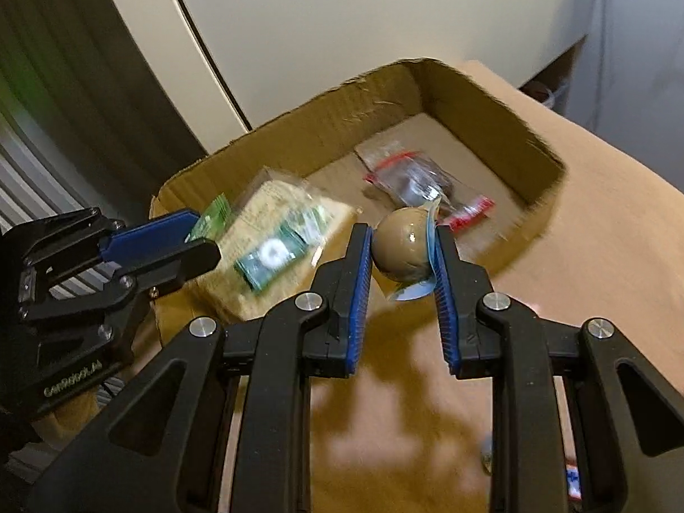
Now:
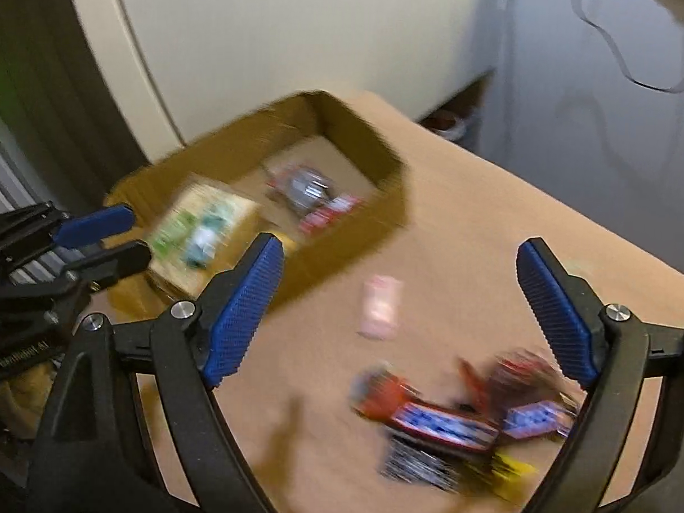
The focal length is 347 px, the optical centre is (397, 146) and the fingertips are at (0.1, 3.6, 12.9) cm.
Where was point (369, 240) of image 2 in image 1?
[506, 256]
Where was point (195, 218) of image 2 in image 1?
[268, 226]
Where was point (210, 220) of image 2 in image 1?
[288, 229]
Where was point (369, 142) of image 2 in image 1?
[512, 131]
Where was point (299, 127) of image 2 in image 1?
[399, 103]
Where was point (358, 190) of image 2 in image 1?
[481, 185]
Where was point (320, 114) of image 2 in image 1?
[425, 87]
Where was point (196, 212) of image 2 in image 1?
[269, 219]
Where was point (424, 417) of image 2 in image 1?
[570, 478]
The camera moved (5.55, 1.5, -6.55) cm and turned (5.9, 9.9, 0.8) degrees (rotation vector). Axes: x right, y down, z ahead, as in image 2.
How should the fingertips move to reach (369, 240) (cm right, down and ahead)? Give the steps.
Same point in image 1: (506, 256)
Lens distortion: too large to triangulate
Estimated depth: about 26.5 cm
Right of the camera: about -2.2 cm
Down from the camera: about 7.4 cm
Offset = (right, down, depth) - fingertips = (-2.2, 7.4, 26.5) - (0.1, 3.6, 12.9) = (-2.3, 3.8, 13.6) cm
Is that point where the fingertips would close? no
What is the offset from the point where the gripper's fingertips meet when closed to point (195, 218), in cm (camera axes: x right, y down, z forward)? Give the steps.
Same point in image 1: (268, 226)
Lens distortion: too large to triangulate
Estimated depth: about 24.9 cm
Right of the camera: about -16.8 cm
Down from the camera: about 6.0 cm
Offset = (right, down, depth) - fingertips = (-16.8, 6.0, 24.9) - (0.1, 3.6, 12.9) = (-16.9, 2.4, 12.0) cm
Is that point where the fingertips would close? no
